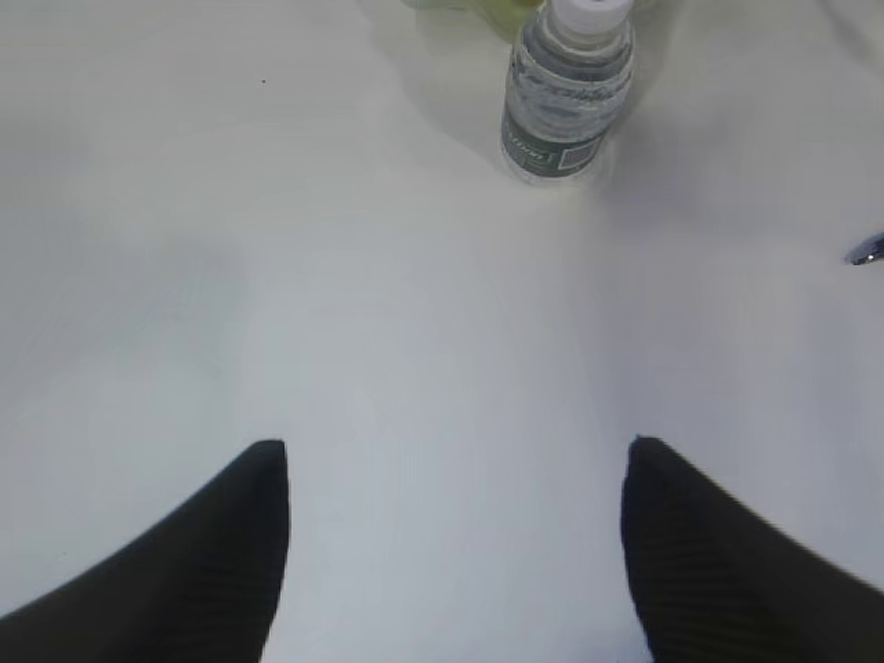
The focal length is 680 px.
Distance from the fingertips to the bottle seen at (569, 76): 0.22 m.
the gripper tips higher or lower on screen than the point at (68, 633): Higher.
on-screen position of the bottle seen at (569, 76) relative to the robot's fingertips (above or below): Above.
